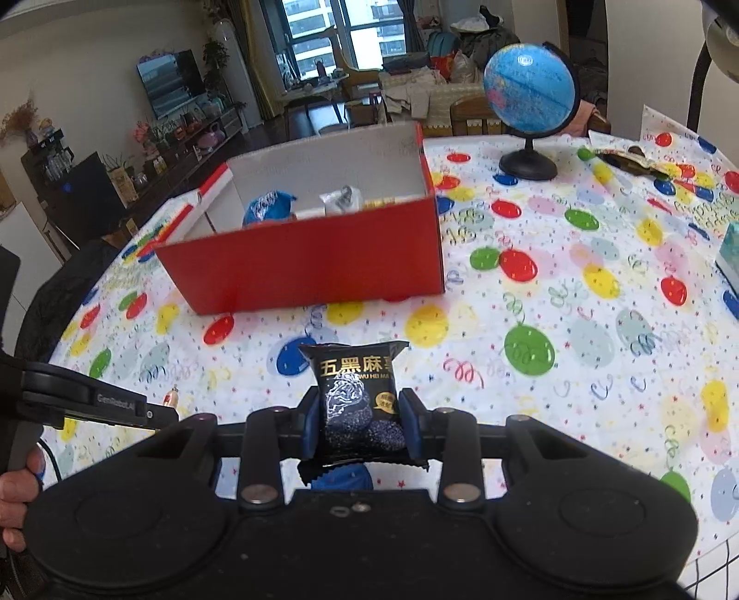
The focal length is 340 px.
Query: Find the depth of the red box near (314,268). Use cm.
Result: 30.3
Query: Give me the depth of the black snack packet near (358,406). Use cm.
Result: 12.8
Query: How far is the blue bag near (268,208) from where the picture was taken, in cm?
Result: 40.5
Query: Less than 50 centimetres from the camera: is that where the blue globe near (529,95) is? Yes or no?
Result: yes
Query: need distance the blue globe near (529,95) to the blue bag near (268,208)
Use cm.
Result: 37.0
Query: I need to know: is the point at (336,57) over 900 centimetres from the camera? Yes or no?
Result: no
